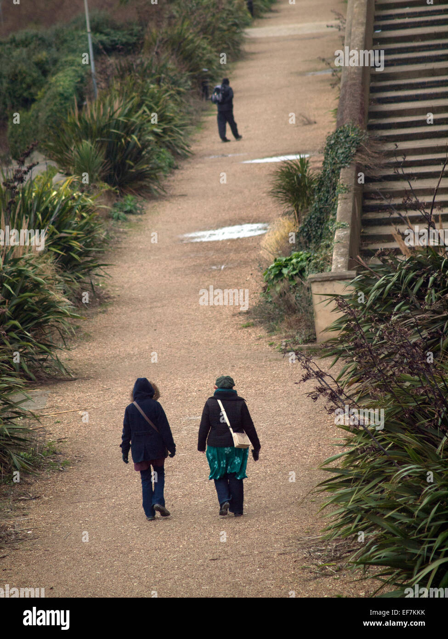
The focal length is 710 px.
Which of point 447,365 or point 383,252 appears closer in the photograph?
point 447,365

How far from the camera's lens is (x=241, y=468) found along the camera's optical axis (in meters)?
5.70

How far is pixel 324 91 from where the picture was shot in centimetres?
2178

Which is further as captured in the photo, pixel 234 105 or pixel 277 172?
pixel 234 105

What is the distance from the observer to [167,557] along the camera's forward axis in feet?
16.7

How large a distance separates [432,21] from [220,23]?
1509 cm

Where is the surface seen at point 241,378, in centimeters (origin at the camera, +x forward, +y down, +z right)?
(871, 72, 21)

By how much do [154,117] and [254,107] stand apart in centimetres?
481

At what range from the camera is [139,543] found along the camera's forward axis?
5.39 m

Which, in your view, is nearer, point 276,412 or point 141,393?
point 141,393

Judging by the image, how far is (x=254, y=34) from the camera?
31500mm

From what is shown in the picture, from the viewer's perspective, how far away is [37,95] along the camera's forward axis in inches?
1112

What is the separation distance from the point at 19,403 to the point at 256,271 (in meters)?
6.21

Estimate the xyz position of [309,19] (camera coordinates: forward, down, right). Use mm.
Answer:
(33375, -14019, 3981)

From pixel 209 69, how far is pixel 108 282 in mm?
13845

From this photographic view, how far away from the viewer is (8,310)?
8531 mm

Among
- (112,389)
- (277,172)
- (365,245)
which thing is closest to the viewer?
(112,389)

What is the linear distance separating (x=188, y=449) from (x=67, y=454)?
1.22 metres

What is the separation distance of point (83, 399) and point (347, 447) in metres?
3.51

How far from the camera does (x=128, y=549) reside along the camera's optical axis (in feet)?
17.4

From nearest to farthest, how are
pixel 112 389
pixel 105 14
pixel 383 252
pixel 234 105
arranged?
pixel 383 252 < pixel 112 389 < pixel 234 105 < pixel 105 14

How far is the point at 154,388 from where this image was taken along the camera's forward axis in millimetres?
5926

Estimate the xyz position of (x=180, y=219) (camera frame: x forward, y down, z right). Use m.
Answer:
(15.70, -2.20, -0.96)
